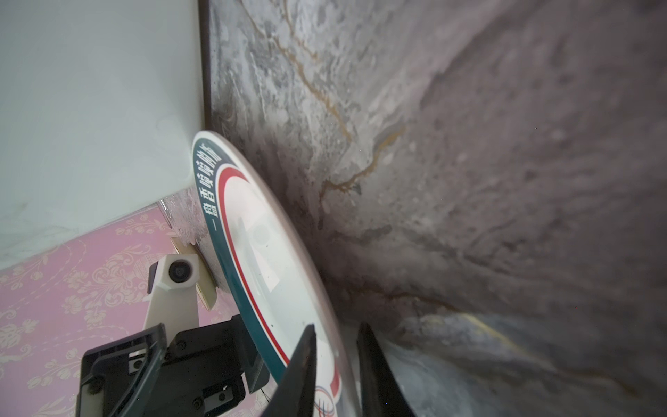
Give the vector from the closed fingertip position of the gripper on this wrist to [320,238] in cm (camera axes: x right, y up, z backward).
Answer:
(-0.6, 3.5, -1.1)

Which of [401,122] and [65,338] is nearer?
[401,122]

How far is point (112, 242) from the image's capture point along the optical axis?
2.532 ft

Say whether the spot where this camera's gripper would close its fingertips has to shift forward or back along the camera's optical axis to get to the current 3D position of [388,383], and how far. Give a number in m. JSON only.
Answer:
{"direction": "back", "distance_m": 0.030}

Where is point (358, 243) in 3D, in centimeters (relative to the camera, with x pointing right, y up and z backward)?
(0.8, -1.4, -8.7)

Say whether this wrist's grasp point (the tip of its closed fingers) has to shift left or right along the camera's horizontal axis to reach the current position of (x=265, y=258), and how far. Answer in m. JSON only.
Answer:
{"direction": "left", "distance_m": 0.042}

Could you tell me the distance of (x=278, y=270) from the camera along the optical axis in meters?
0.138

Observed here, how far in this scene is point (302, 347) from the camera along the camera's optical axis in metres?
0.078

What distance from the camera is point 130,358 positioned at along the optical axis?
0.527 ft

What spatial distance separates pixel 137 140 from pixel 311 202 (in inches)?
3.87

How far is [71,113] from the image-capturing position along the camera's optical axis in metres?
0.091

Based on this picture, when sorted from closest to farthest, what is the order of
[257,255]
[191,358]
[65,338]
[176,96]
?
[176,96] → [257,255] → [191,358] → [65,338]

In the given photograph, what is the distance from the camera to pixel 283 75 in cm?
8.1

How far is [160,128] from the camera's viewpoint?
0.123 metres

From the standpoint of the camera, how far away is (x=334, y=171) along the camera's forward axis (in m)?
0.081

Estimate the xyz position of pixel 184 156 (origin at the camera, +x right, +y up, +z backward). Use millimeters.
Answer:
(-97, 28, -151)

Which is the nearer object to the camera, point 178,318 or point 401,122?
point 401,122

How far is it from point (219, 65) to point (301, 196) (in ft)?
0.240

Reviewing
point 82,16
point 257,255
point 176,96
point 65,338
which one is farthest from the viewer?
point 65,338

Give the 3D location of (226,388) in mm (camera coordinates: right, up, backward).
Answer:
(-99, -156, -211)

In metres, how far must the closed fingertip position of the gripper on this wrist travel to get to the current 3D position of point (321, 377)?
0.045

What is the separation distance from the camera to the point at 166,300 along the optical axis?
21.8cm

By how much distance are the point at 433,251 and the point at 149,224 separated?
1038 mm

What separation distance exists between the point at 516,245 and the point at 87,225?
0.212 m

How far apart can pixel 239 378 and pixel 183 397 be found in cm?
4.9

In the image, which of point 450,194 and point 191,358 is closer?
point 450,194

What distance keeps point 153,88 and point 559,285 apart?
0.152 m
